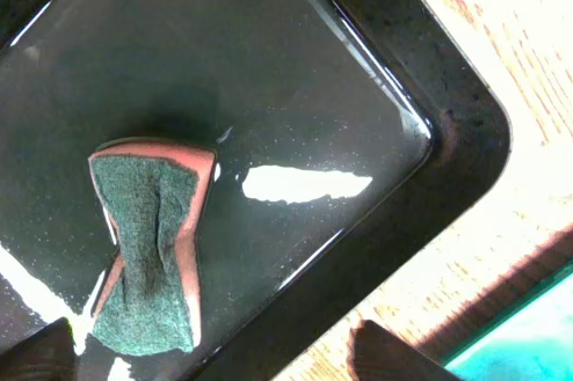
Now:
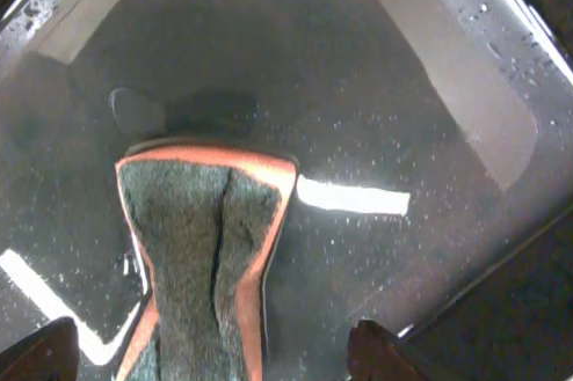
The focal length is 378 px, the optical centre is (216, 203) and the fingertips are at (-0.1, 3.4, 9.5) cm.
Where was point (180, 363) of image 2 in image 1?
[137, 288]
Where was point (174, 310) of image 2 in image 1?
[131, 253]
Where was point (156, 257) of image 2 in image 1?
[118, 220]
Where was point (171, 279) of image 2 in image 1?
[127, 233]
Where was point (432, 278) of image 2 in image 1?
[318, 231]
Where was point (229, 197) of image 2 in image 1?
[163, 178]
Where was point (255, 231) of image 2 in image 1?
[182, 199]
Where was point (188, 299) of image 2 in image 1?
[139, 245]
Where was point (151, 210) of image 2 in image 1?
[113, 188]
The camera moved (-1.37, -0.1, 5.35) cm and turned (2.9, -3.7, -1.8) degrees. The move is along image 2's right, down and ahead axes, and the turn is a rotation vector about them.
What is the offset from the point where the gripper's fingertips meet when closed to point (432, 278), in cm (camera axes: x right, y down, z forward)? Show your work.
Same point in image 1: (318, 231)
Lens distortion: small
Corrected for the turn = (318, 231) rotated by (-2.9, 3.7, 1.8) degrees = (344, 255)
Disparity in x = 344 - 432 = -88 px
Pixels from centre = 344 - 216 = 128 px
Depth = (focal length * move right - pixels from centre * move ahead) / disparity = (378 * (-1.37) - 128 * 5.35) / (-88) = (-517.86 - 684.8) / (-88) = -1202.66 / (-88) = 13.7 cm
Right of the camera = (x - centre x) * depth / focal length = (432 - 216) * 13.7 / 378 = 7.8 cm
Down from the camera = (y - centre y) * depth / focal length = (278 - 203) * 13.7 / 378 = 2.7 cm
From the fingertips = (right, down, depth) - fingertips = (7.8, 2.7, 13.7) - (-0.1, 3.4, 9.5) = (7.9, -0.7, 4.2) cm
Between the fingers? no
